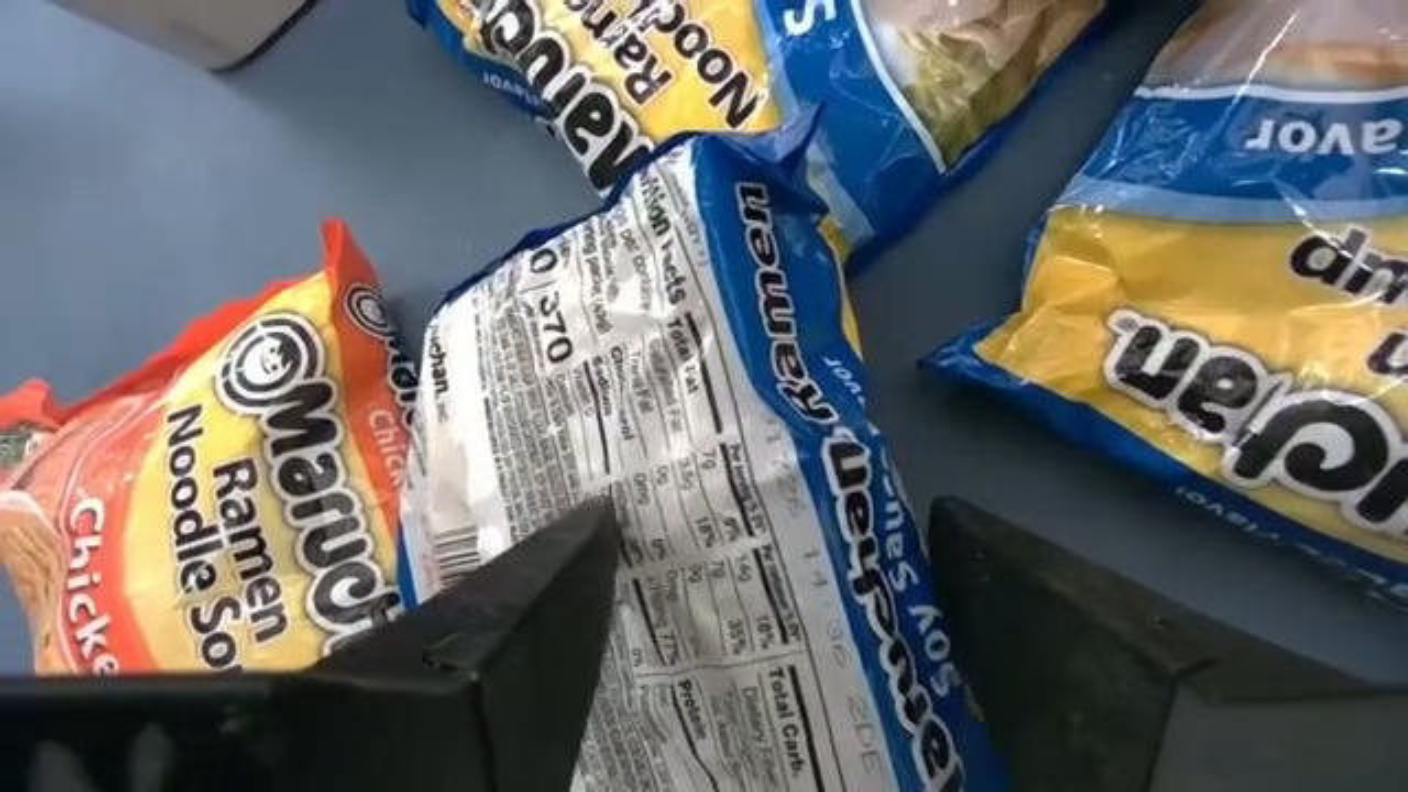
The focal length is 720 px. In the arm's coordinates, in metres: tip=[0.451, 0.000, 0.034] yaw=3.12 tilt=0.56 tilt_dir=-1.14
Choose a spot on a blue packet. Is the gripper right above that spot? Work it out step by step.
Blue packet: pixel (685, 419)
Where the gripper would land: (775, 527)
Error right in the image ≈ -0.011 m
Error up in the image ≈ 0.016 m
Image right, in the arm's axes = (cos(yaw), sin(yaw)) = (cos(3.12), sin(3.12)) = (-1.000, 0.022)
Image up, in the arm's axes = (-sin(yaw), cos(yaw)) = (-0.022, -1.000)
Move = error right × image right + error up × image up = -0.011 × (-1.000, 0.022) + 0.016 × (-0.022, -1.000) = (0.011, -0.016) m
Goal = tip + move = (0.451, 0.000) + (0.011, -0.016) = (0.462, -0.016) m
Distance to move = √(0.011² + (-0.016)²) = 0.019 m
Lined up (within 0.02 m)? 0.019 < 0.02, so yes
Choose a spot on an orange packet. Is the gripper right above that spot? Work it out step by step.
Orange packet: pixel (199, 507)
Where the gripper would land: (775, 527)
Error right in the image ≈ -0.117 m
Error up in the image ≈ 0.003 m
Image right, in the arm's axes = (cos(yaw), sin(yaw)) = (cos(3.12), sin(3.12)) = (-1.000, 0.022)
Image up, in the arm's axes = (-sin(yaw), cos(yaw)) = (-0.022, -1.000)
Move = error right × image right + error up × image up = -0.117 × (-1.000, 0.022) + 0.003 × (-0.022, -1.000) = (0.117, -0.006) m
Goal = tip + move = (0.451, 0.000) + (0.117, -0.006) = (0.568, -0.006) m
Distance to move = √(0.117² + (-0.006)²) = 0.117 m
Lined up (within 0.02 m)? 0.117 ≥ 0.02, so no
